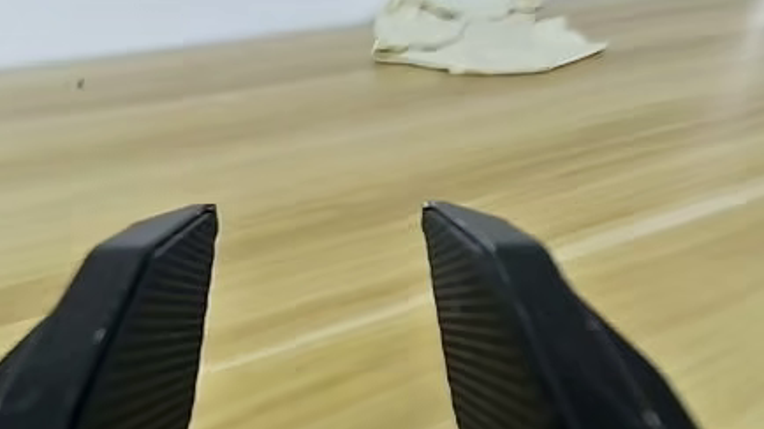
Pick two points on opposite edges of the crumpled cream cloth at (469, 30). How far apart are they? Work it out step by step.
Real size ≈ 22.8 cm
Edge pixels: (374, 30), (578, 30)
Size in the image = 578 − 374 = 204 px
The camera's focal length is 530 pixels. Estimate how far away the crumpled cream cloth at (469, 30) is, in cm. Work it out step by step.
Depth = focal length × real size ÷ size in the image = 530 × 22.8 ÷ 204 = 59.2 cm
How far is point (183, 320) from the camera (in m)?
0.08
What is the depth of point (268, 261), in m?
0.26
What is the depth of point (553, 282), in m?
0.07
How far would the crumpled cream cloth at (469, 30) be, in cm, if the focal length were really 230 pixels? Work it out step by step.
Depth = focal length × real size ÷ size in the image = 230 × 22.8 ÷ 204 = 25.7 cm
